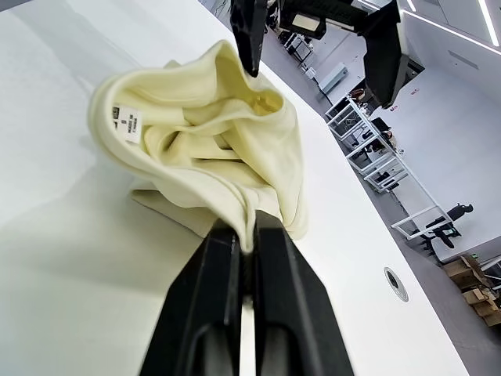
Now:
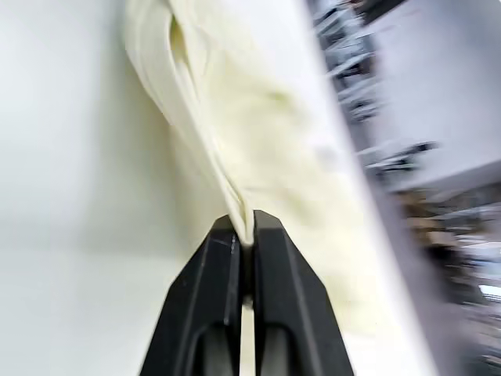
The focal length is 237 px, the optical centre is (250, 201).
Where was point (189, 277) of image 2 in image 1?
on the gripper
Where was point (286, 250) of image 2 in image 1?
on the gripper
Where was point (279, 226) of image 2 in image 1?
on the gripper
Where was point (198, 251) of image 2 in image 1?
on the gripper
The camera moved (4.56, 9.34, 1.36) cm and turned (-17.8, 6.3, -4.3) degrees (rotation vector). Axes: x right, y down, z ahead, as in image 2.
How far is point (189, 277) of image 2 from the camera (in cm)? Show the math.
In image 1: it moves with the camera, so can't triangulate
Estimated depth ≈ 6.2 cm
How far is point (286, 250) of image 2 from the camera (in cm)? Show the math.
In image 1: it moves with the camera, so can't triangulate
Estimated depth ≈ 6.6 cm
